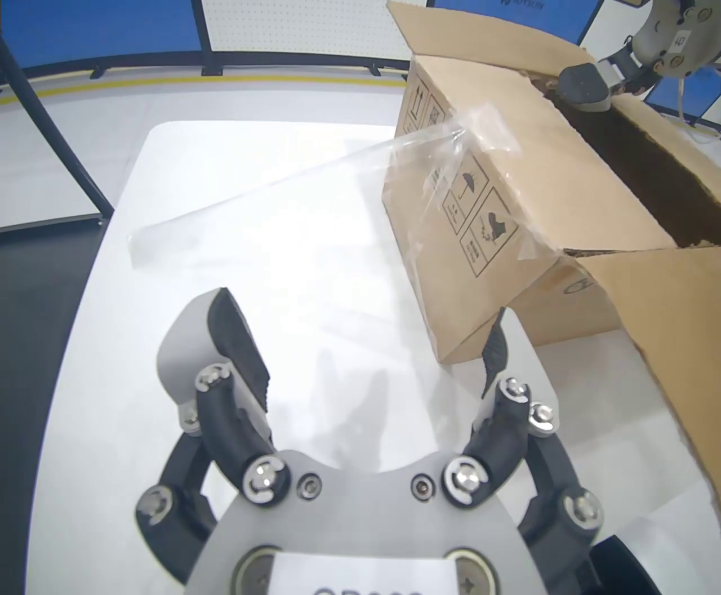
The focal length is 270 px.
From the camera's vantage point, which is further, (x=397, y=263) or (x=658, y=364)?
(x=397, y=263)

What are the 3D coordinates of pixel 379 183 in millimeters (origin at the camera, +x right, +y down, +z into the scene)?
(18, -162, 380)

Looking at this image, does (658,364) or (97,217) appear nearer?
(658,364)

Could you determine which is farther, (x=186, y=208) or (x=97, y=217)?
(x=97, y=217)

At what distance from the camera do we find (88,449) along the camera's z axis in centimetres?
18.4

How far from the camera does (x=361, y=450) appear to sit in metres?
0.212

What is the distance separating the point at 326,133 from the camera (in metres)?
0.429

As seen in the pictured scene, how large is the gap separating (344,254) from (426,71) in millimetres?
183

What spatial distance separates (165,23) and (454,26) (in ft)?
7.666

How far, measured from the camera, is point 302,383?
0.764ft

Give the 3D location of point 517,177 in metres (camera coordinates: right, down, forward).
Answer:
(0.085, -0.068, 0.149)

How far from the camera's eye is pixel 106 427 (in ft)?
0.634

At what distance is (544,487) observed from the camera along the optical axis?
0.069 metres

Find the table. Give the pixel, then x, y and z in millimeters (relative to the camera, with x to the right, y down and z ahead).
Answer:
[111, 337], at (-226, 36, 227)

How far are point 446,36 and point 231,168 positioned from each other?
0.297 m

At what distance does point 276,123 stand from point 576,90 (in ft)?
1.321

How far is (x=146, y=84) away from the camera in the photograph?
5.304 ft

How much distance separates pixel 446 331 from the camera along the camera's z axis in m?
0.232
